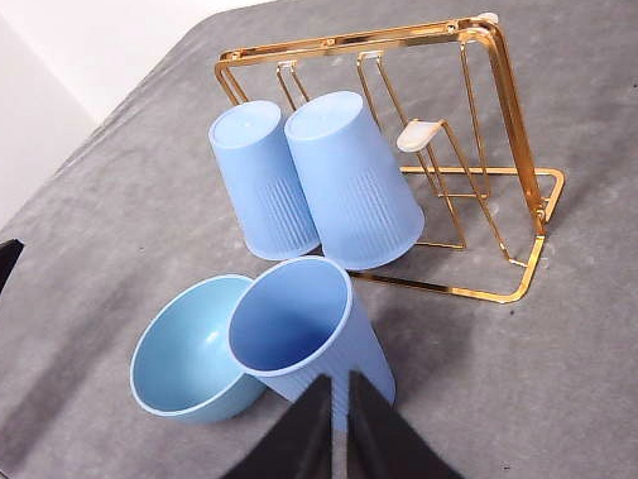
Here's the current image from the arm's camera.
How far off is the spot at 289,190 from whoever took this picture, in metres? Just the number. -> 0.426
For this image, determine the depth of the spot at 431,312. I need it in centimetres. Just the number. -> 41.5
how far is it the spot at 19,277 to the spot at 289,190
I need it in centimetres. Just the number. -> 48.4
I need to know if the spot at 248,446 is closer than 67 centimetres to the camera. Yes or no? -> Yes.
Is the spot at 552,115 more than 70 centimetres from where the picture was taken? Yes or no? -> No.
